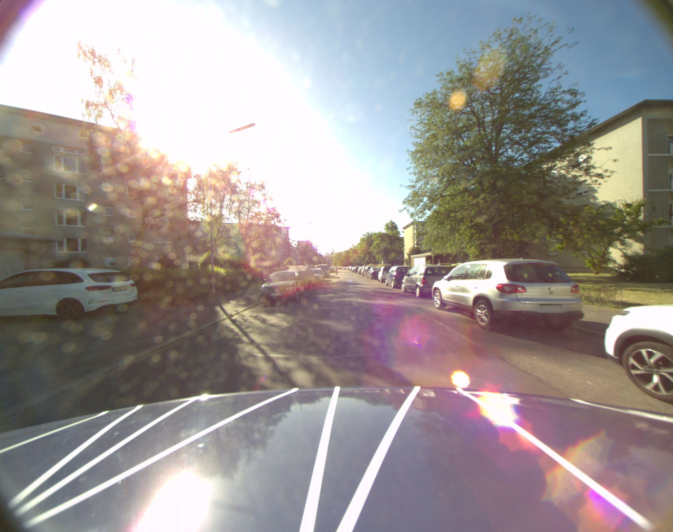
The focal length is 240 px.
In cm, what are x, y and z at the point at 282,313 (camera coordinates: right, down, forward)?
(-201, 164, 859)

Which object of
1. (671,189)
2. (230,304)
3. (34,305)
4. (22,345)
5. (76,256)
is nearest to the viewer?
(22,345)

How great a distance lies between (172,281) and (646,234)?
3161 centimetres

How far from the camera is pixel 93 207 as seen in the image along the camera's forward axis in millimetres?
24230

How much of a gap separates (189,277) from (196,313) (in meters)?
2.60

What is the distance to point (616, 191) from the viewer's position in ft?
64.3

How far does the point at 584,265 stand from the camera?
22376 millimetres

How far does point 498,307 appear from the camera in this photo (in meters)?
4.90

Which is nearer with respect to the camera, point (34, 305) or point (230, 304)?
point (34, 305)

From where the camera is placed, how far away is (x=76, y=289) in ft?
22.9

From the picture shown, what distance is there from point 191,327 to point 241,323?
4.49ft

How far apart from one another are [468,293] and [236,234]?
29.4m

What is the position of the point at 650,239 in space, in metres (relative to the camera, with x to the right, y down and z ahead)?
(24.12, -2.24, 18.24)

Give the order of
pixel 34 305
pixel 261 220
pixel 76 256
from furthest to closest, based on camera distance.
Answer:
pixel 261 220
pixel 76 256
pixel 34 305

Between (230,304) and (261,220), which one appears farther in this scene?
(261,220)

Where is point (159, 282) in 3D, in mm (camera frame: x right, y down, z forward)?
(-7498, 589, 9931)

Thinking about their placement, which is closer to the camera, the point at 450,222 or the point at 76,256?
the point at 450,222

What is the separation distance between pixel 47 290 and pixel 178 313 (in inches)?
130

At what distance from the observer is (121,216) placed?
83.2 ft

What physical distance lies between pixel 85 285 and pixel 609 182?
112 feet

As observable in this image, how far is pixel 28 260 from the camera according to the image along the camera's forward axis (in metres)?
8.88

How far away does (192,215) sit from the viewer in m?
13.5

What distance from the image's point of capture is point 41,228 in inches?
882
